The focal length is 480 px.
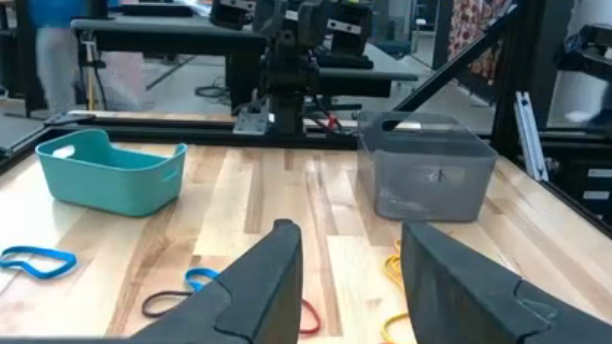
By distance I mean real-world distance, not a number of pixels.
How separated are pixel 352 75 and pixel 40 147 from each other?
0.73 m

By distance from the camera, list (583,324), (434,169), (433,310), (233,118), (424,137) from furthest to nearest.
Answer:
(233,118) > (424,137) > (434,169) > (433,310) > (583,324)

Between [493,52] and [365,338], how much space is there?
1.838 feet

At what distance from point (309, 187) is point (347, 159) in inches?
5.29

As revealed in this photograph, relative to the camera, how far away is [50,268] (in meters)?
0.42

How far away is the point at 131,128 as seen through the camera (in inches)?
30.09

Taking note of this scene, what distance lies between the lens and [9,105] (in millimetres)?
4052

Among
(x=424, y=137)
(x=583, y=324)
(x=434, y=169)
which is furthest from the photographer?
(x=424, y=137)

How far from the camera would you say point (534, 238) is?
20.39 inches

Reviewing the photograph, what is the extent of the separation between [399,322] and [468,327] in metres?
0.33

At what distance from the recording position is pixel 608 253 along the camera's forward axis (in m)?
0.49

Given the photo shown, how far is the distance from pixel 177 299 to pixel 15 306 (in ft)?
0.40

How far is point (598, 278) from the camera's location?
447 millimetres

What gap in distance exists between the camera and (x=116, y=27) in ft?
3.46

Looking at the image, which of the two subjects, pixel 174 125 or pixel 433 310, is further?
pixel 174 125

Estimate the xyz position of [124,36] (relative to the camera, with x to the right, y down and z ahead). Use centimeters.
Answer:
(-40.8, -30.7, 106.2)

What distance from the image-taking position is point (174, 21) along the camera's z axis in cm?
115.6

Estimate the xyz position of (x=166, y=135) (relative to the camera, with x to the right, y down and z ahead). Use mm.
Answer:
(-219, -57, 751)

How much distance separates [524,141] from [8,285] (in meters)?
0.69

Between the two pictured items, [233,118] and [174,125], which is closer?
[174,125]

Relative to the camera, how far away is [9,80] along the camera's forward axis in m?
4.11

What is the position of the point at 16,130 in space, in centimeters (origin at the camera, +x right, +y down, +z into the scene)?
(-211.2, -30.8, 346.9)

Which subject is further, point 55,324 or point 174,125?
point 174,125
